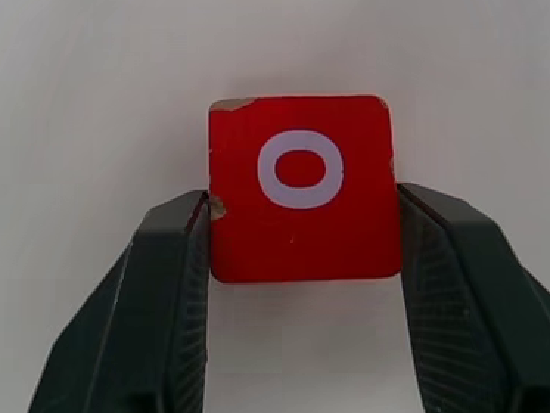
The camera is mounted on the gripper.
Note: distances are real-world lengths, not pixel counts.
**Give an estimate of the distance between the spot at (294, 145) and the spot at (363, 177).**
13 millimetres.

**How much deeper does the spot at (363, 177) sit in the image than the spot at (89, 301)?
1. 27 millimetres
2. 89 millimetres
3. 49 millimetres
4. 161 millimetres**
1. 27 millimetres

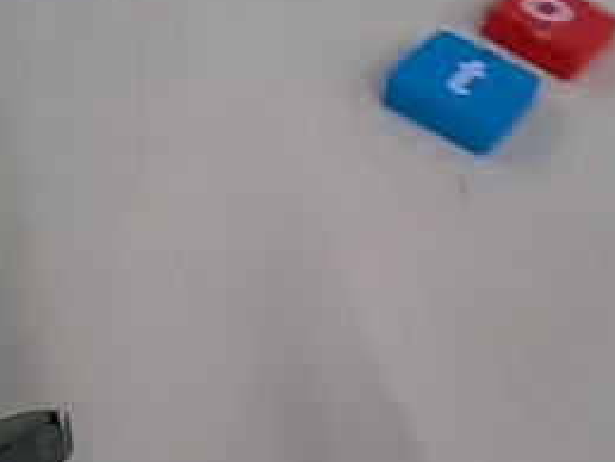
**Give an estimate of the distance between the spot at (296, 389) and the spot at (96, 306).
1. 20 millimetres
2. 44 millimetres
3. 10 millimetres**
2. 44 millimetres

**How much deeper does the spot at (516, 113) sit in the image than the spot at (296, 389)?
1. 44 millimetres
2. 64 millimetres**
2. 64 millimetres

